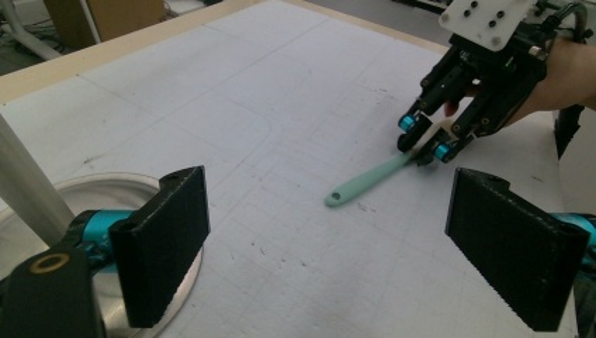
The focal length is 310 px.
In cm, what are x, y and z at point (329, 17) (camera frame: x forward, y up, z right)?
(56.0, 27.6, 6.0)

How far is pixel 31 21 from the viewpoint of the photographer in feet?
5.641

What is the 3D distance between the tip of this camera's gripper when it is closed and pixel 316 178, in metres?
0.160

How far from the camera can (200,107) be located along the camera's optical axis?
0.324 meters

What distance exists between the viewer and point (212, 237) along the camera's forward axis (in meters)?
0.219

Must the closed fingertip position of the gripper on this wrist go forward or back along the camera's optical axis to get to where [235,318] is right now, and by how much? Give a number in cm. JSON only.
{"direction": "forward", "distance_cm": 6.9}

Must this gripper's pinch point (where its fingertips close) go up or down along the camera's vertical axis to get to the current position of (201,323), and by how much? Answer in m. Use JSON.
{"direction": "down", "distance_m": 0.085}

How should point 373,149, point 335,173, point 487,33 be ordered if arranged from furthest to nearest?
1. point 373,149
2. point 335,173
3. point 487,33

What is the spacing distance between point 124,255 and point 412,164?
28.4 centimetres

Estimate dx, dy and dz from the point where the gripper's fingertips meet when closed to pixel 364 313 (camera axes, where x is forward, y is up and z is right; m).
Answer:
(0.080, -0.086, 0.032)

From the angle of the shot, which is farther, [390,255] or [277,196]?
[277,196]

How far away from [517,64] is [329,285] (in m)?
0.226

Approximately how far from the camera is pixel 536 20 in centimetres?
23.3

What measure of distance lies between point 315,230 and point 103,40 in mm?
1725

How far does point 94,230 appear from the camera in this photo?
7.0 centimetres

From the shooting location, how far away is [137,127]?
29.1 cm

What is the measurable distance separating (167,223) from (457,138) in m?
0.267

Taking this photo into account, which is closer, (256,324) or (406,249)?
(256,324)

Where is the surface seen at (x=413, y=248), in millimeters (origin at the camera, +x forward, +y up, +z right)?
(232, -62, 89)

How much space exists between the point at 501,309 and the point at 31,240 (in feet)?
1.045

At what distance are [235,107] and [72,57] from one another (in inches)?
9.78

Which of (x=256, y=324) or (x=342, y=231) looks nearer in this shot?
(x=256, y=324)

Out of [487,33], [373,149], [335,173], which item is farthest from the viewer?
[373,149]

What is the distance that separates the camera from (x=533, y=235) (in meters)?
0.067

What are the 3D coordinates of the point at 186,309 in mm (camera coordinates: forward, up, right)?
(182, -85, -67)

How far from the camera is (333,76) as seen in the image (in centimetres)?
40.7

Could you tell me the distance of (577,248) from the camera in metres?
0.060
